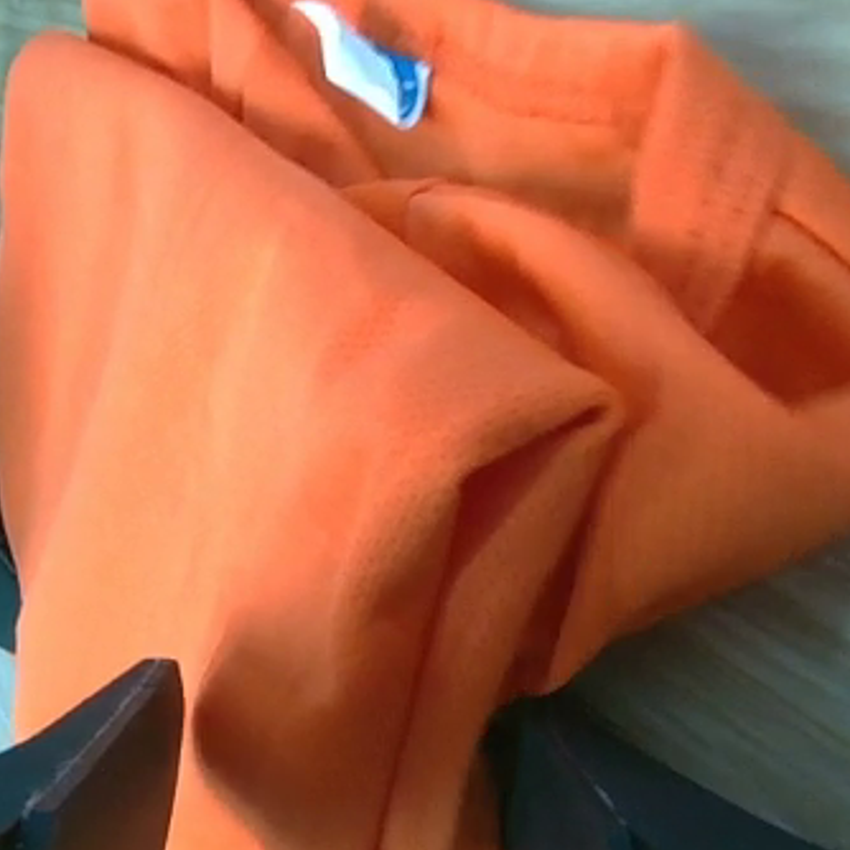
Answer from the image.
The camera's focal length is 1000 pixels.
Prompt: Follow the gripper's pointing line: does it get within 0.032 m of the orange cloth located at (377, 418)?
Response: no

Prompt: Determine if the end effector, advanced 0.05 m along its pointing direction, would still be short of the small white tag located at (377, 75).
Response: yes

